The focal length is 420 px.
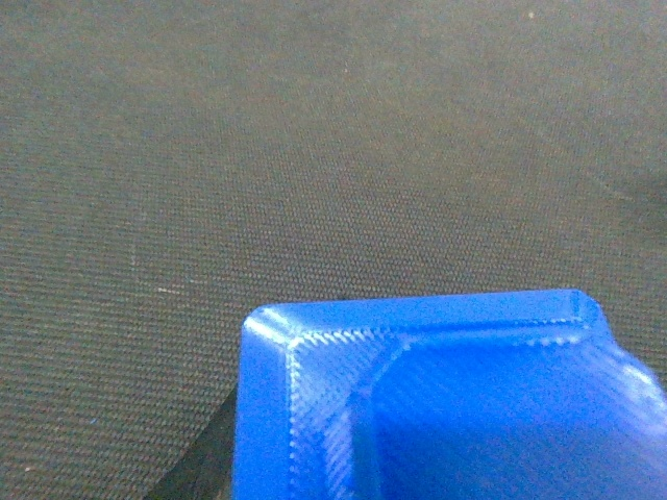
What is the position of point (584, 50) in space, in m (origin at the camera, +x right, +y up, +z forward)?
(0.141, 0.124, 0.244)

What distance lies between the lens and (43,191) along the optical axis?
16.2 centimetres

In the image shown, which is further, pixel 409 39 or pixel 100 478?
pixel 409 39

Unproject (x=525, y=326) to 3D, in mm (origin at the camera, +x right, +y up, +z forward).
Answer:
(28, -10, 64)

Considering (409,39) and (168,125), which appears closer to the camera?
(168,125)

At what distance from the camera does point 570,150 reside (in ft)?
0.619

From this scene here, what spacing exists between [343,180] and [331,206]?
0.59 inches

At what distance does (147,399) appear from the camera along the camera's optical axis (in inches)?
4.72

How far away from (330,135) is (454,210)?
0.215 ft

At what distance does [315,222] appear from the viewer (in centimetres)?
15.8

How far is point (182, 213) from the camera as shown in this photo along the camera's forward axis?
0.520ft

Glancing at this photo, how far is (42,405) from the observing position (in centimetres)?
11.8

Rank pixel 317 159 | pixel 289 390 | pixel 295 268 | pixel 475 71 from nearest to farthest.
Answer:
pixel 289 390 < pixel 295 268 < pixel 317 159 < pixel 475 71

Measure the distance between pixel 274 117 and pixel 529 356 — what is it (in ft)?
0.547

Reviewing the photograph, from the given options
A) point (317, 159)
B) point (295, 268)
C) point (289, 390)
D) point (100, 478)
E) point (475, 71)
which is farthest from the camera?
point (475, 71)

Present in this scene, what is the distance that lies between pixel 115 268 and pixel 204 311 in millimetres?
37

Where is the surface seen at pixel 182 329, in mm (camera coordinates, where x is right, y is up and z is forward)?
(-50, -22, 132)

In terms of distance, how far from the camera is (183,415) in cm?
11.8

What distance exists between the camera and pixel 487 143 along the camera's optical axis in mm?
189

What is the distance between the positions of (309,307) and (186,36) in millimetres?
222

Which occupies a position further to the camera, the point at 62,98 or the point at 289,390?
the point at 62,98

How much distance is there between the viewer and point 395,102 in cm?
20.4
